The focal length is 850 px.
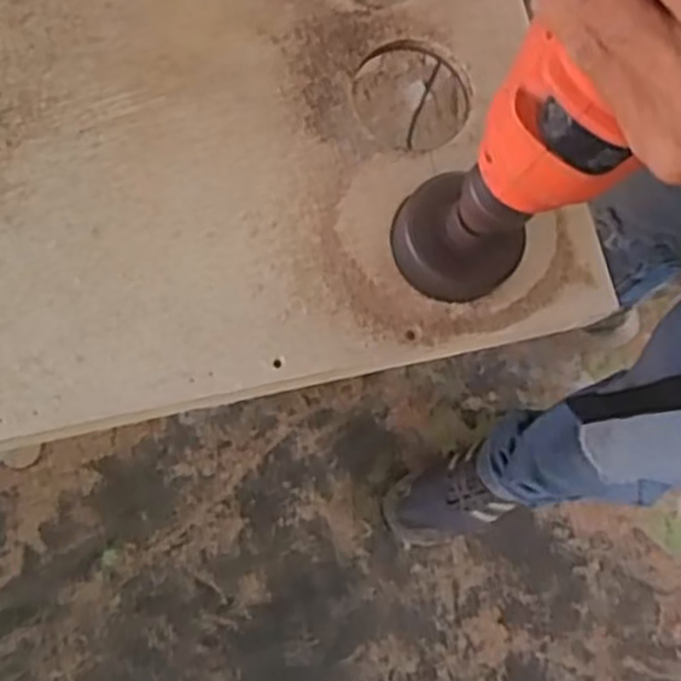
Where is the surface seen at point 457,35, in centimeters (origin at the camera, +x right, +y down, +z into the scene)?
(6.3, -16.5, 46.3)

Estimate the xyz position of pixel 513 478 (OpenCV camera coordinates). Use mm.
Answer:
(216, 173, 1087)

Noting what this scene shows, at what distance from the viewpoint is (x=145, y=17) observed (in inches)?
17.13

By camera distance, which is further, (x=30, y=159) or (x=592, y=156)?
(x=30, y=159)

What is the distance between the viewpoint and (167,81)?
1.413ft

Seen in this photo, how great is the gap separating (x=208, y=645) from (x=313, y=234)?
0.84m

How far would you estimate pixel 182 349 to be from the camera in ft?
1.32

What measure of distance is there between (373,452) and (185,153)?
0.83m

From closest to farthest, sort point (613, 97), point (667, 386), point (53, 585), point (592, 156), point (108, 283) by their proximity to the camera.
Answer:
point (613, 97) < point (592, 156) < point (108, 283) < point (667, 386) < point (53, 585)

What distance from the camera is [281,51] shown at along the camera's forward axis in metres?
0.44

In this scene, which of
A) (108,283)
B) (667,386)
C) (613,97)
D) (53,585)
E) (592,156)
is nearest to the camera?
(613,97)

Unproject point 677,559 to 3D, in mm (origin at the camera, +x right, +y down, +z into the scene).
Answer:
(475, 309, 1236)

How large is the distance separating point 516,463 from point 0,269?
80.2cm

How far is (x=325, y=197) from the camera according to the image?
43.1cm

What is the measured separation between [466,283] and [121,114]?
19.2 centimetres

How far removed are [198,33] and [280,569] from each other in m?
0.86

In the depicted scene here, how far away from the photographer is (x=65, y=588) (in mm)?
1102

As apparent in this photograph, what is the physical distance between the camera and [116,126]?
42.1 centimetres

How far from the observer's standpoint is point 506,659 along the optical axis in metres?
1.17

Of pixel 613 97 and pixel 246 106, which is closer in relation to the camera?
pixel 613 97

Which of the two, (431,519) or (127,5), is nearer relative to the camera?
(127,5)

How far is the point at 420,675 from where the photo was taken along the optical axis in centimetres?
114.7

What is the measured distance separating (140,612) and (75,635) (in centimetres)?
8.7
